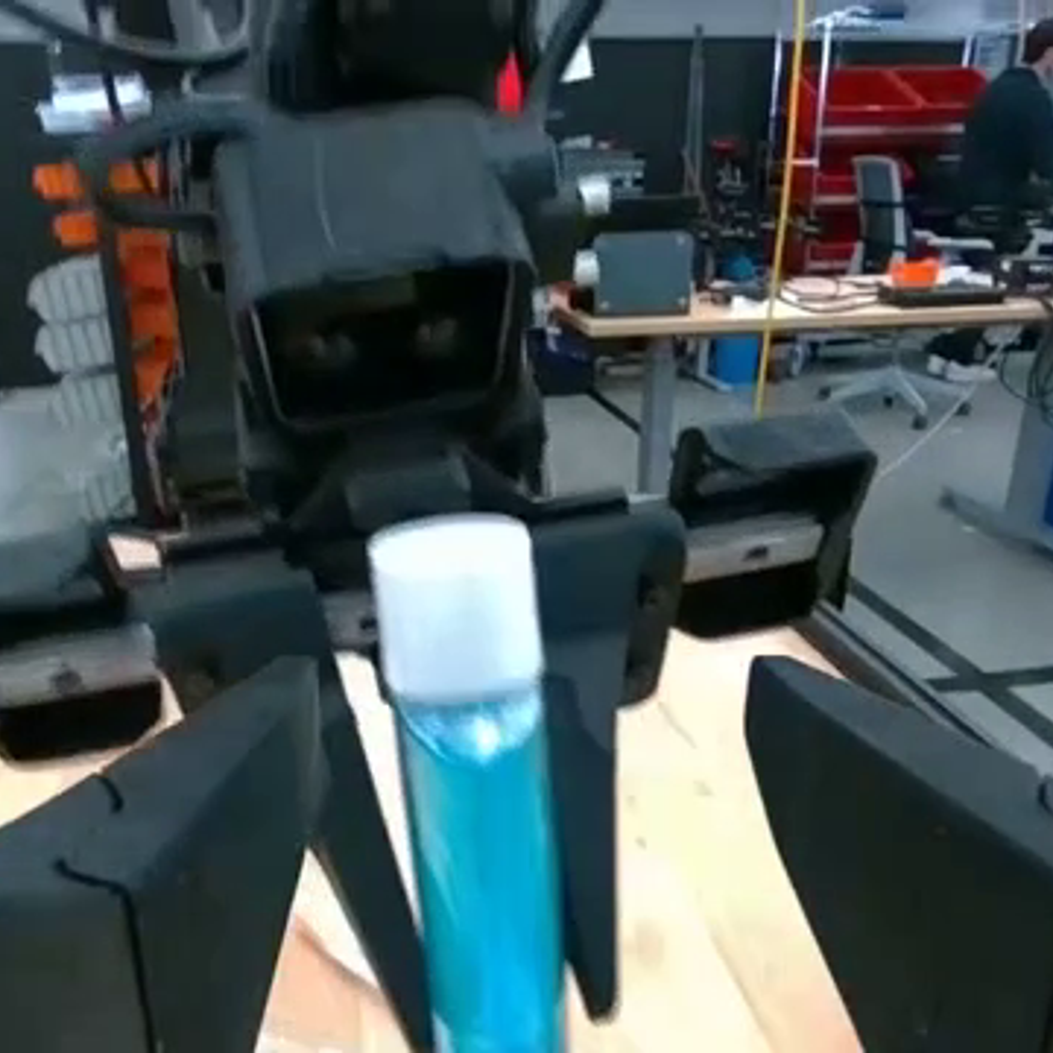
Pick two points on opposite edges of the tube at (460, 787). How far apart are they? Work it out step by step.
Physical span ≈ 2.0 cm
Endpoints: (404, 792), (547, 780)
Apparent span = √((547 − 404)² + (792 − 780)²) = 144 px
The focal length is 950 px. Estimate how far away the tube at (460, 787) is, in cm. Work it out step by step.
Depth = focal length × physical span / apparent span = 950 × 2.0 / 144 = 13.2 cm
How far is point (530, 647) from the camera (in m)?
0.131
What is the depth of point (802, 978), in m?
0.353
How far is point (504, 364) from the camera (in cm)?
17.6
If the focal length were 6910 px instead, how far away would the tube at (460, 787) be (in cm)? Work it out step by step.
Depth = focal length × physical span / apparent span = 6910 × 2.0 / 144 = 96.0 cm
